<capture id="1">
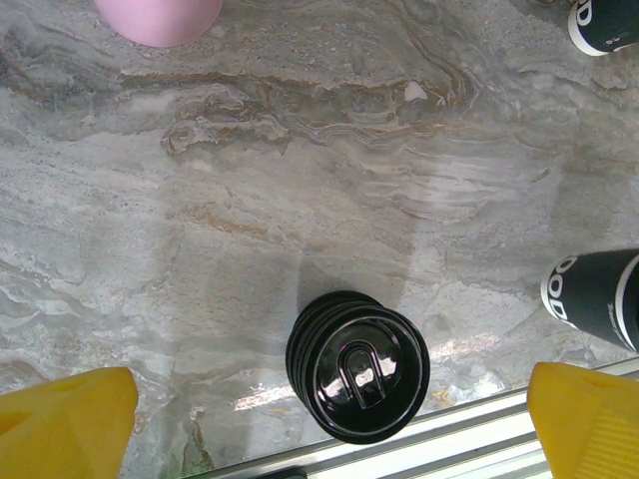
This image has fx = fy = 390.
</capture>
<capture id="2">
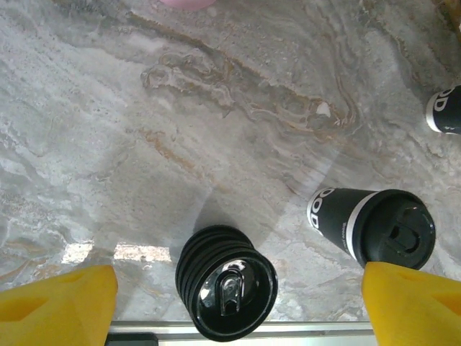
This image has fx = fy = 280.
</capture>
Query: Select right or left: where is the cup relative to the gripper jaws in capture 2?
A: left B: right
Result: B: right
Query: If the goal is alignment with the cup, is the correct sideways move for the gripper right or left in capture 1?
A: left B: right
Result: A: left
